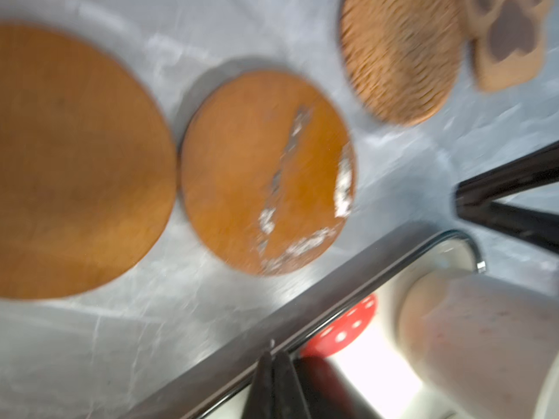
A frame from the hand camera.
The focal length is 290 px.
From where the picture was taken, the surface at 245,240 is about 16 cm away.
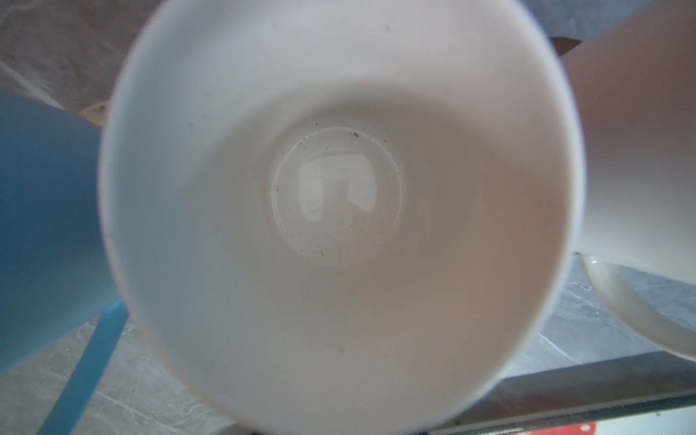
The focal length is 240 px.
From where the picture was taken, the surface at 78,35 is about 13 cm away.
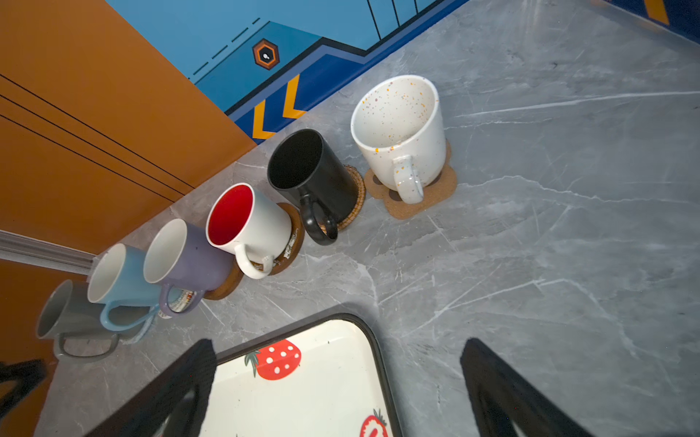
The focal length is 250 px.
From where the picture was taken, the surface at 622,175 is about 22 cm away.
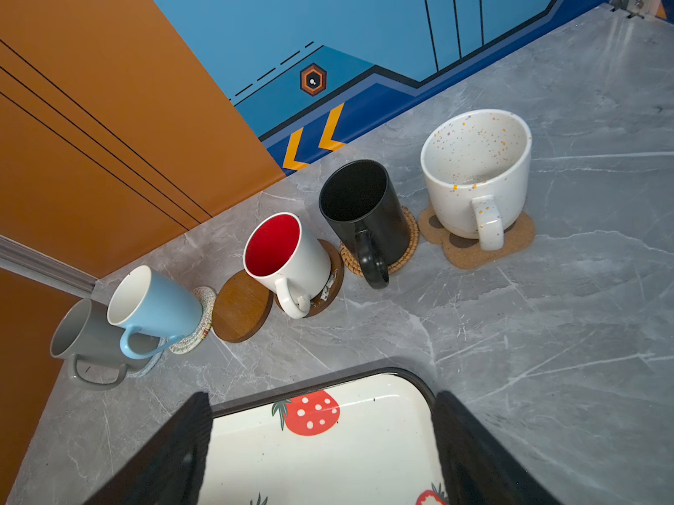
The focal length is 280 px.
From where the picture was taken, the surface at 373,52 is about 44 cm away.
